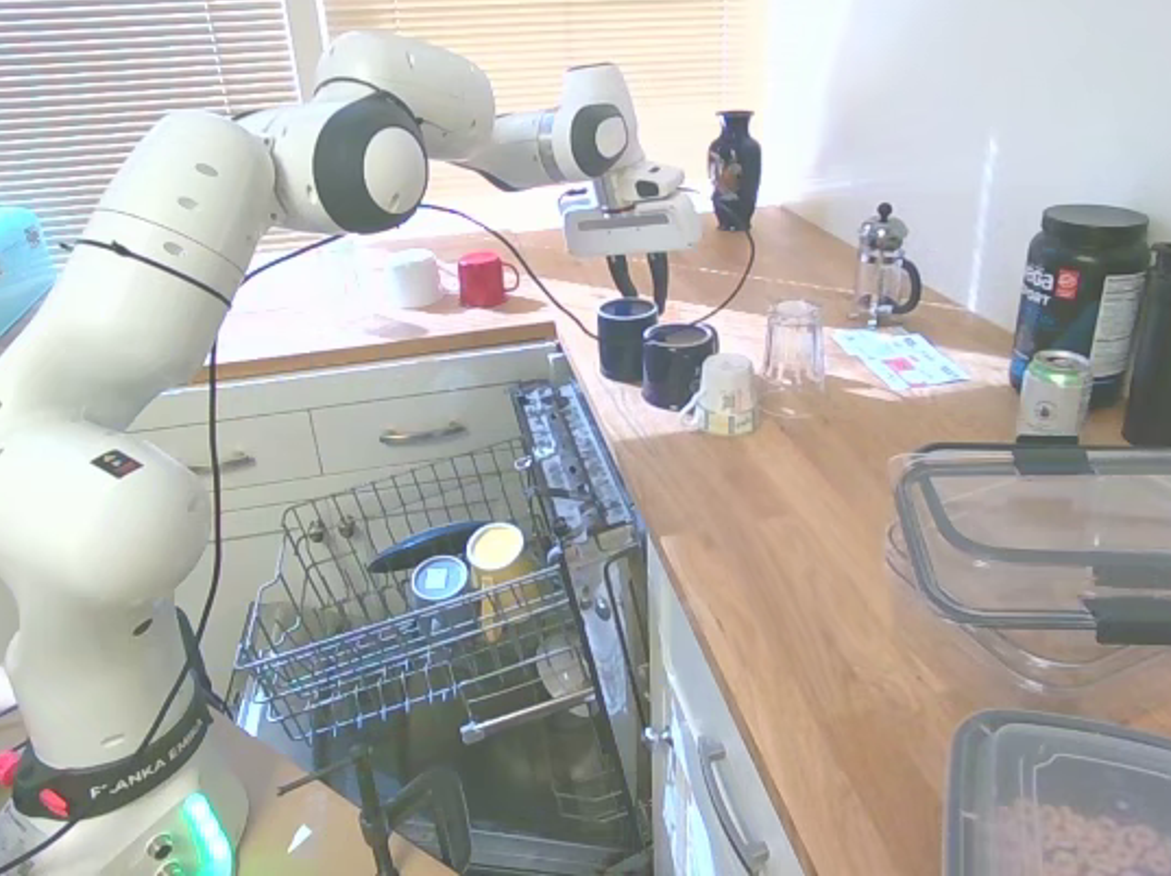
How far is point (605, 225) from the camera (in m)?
1.176
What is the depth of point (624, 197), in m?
1.110
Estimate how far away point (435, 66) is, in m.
0.780
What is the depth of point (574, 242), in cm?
121.3
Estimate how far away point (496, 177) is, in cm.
107.3
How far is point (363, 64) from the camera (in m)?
0.735
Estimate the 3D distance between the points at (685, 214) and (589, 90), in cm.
19.8
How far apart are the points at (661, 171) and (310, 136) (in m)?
0.546
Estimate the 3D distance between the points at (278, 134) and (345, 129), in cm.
7.1
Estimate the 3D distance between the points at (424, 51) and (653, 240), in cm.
45.4
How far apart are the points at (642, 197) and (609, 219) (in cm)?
7.8
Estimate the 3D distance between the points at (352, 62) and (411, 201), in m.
0.144
